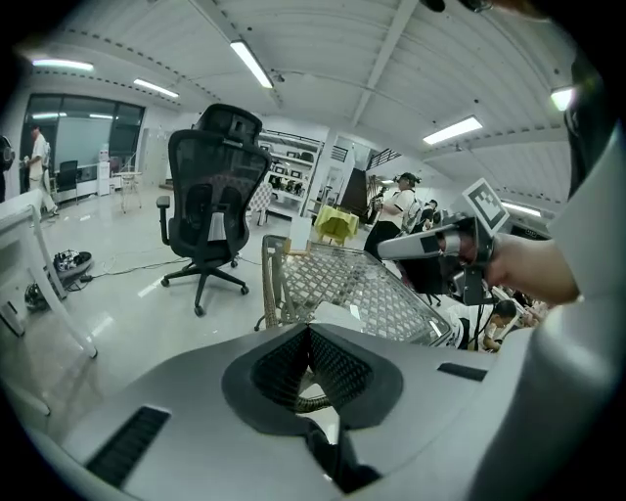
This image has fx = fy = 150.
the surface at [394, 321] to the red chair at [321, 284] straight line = No red chair in view.
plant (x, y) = Not visible.
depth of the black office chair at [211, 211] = 671 millimeters.
